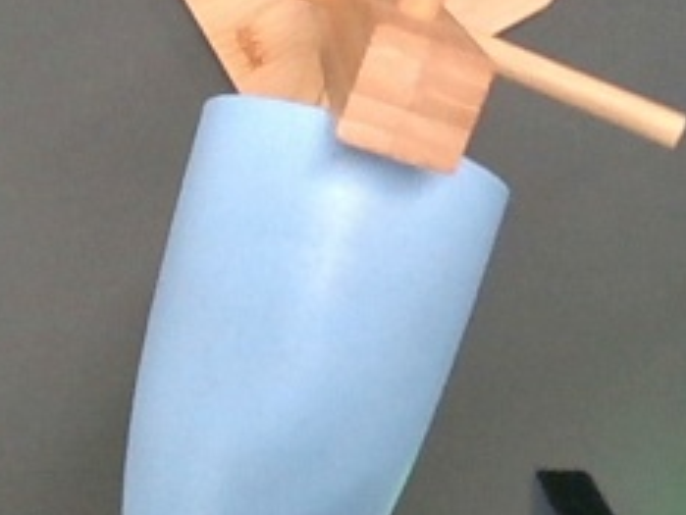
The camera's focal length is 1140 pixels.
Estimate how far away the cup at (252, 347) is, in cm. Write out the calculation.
Real span ≈ 6.7 cm
Opposite edges: (151, 314), (433, 408)
Span in the image = √((433 - 151)² + (408 - 314)²) = 297 px
Depth = focal length · real span / span in the image = 1140 · 6.7 / 297 = 25.7 cm
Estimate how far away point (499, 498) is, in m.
0.618
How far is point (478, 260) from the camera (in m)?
0.250
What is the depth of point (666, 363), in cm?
59.7
